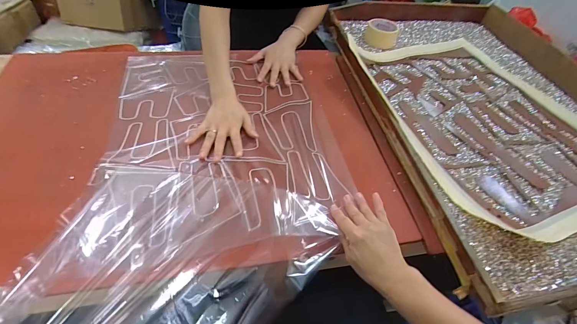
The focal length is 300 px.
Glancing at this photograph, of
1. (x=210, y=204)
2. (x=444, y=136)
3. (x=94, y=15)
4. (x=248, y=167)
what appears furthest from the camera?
(x=94, y=15)

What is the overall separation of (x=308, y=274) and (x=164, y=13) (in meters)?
1.917

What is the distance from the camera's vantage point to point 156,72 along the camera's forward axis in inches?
28.50

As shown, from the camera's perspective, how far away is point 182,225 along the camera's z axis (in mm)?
456

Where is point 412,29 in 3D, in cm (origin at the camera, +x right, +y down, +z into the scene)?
(41.3, -43.9, 99.0)

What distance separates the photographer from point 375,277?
395mm

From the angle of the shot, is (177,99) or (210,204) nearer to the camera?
(210,204)

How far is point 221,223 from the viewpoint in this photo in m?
0.455

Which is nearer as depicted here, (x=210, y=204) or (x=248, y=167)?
(x=210, y=204)

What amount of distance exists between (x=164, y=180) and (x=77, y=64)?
0.452 metres

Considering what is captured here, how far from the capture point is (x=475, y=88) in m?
0.810

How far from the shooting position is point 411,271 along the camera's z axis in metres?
0.387

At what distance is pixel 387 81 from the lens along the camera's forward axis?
2.552ft

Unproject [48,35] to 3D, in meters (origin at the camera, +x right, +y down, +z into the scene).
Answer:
(-1.291, -0.681, 1.609)

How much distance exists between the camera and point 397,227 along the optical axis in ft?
1.788

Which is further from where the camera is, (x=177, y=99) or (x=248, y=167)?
(x=177, y=99)

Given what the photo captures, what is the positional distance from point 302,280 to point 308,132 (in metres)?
0.324

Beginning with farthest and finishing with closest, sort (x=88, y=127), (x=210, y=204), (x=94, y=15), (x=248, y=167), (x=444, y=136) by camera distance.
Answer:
1. (x=94, y=15)
2. (x=444, y=136)
3. (x=88, y=127)
4. (x=248, y=167)
5. (x=210, y=204)

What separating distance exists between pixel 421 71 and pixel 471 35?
34.9cm

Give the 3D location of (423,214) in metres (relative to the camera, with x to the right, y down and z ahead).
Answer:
(0.239, 0.093, 0.529)

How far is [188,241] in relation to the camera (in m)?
0.439

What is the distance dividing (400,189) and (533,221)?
0.239 meters

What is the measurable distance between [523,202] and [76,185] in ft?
2.629
